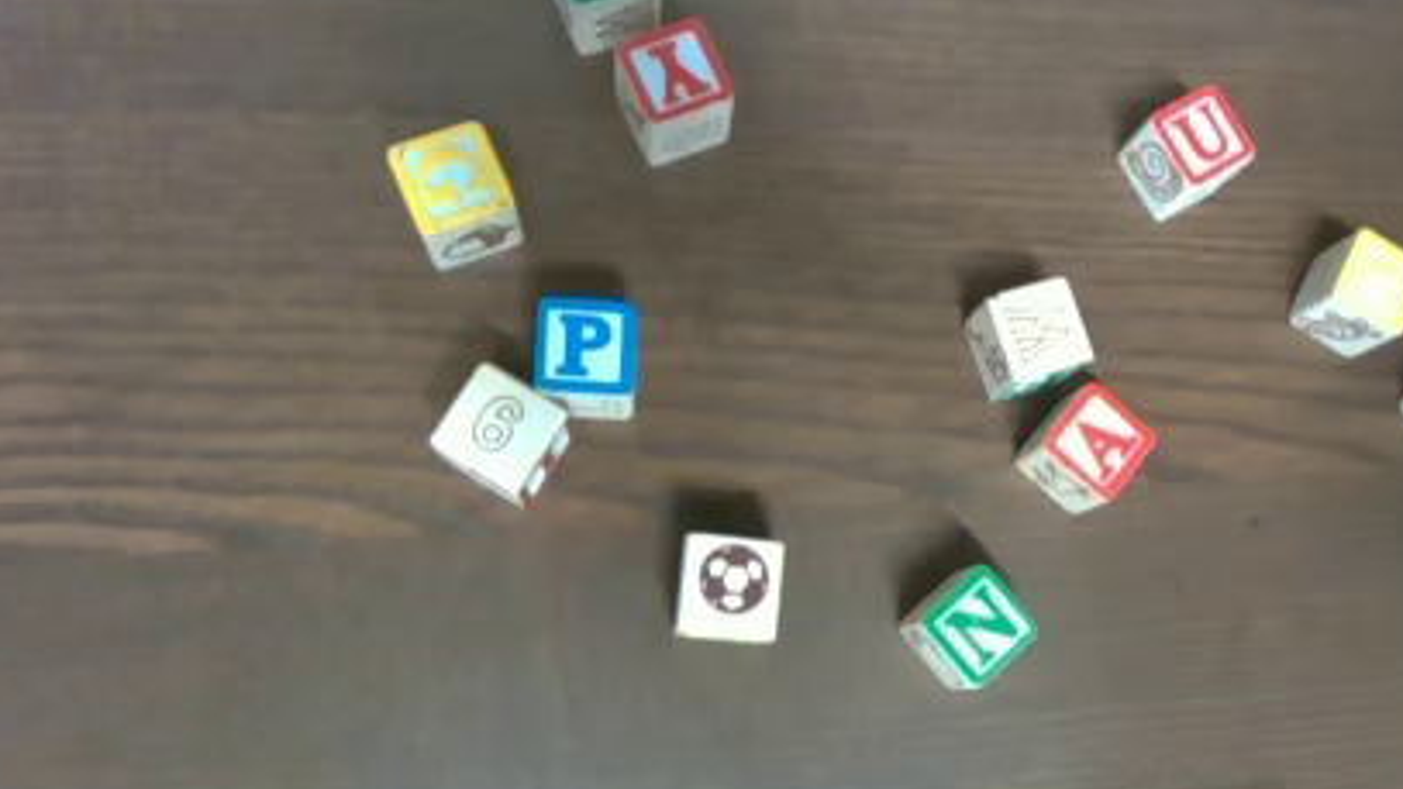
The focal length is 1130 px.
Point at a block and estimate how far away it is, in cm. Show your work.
Location: (449, 173)
Endpoints: (437, 135), (478, 260)
Apparent span = √((478 − 437)² + (260 − 135)²) = 132 px
Real span ≈ 3.8 cm
Depth = focal length × real span ÷ apparent span = 1130 × 3.8 ÷ 132 = 32.5 cm
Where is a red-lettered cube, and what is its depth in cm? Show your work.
Location: (1087, 453)
Endpoints: (1049, 495), (1127, 408)
Apparent span = √((1127 − 1049)² + (495 − 408)²) = 117 px
Real span ≈ 3.9 cm
Depth = focal length × real span ÷ apparent span = 1130 × 3.9 ÷ 117 = 37.7 cm
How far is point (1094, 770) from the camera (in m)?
0.39
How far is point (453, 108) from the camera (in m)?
0.37
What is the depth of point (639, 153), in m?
0.38
